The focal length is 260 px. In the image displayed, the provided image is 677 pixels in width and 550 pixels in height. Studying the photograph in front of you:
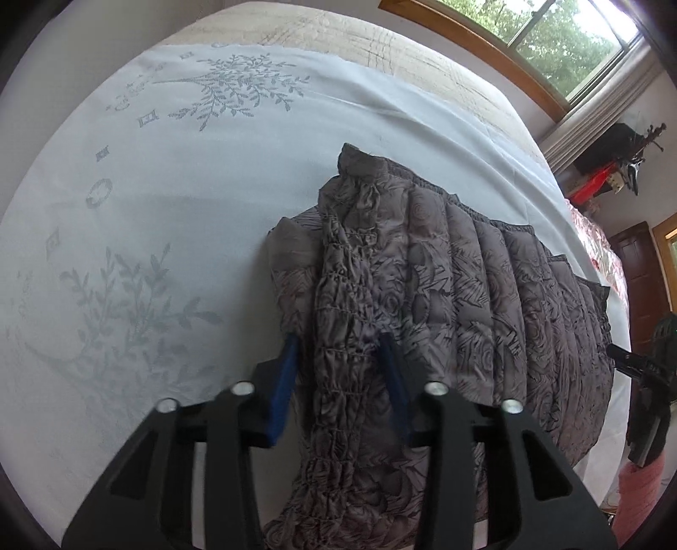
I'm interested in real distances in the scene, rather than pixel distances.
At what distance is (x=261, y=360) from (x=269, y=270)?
0.192ft

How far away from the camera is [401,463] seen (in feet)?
0.294

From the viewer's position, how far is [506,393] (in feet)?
0.396

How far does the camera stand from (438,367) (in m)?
0.116

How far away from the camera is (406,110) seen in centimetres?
27.9

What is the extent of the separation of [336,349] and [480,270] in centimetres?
10.8

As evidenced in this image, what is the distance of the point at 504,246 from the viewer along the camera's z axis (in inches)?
6.96

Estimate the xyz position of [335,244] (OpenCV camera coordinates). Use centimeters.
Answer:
(-0.2, -1.6, 12.6)

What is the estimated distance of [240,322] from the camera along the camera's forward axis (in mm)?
152

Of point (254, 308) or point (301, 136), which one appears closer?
point (254, 308)

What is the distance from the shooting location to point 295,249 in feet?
0.443

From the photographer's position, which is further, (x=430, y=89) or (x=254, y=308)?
(x=430, y=89)

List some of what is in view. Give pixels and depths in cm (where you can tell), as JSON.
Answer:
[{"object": "window", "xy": [562, 38]}, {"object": "beige mattress", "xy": [360, 38]}, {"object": "pale blue sheet", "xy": [148, 211], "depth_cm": 15.2}, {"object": "dark wooden door", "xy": [638, 275]}]

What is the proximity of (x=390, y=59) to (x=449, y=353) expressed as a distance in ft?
1.727

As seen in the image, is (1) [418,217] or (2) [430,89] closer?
(1) [418,217]

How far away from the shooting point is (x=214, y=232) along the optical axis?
0.542 feet

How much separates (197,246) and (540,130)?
2.194m

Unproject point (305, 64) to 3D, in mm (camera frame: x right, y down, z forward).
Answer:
(-48, -291, 266)
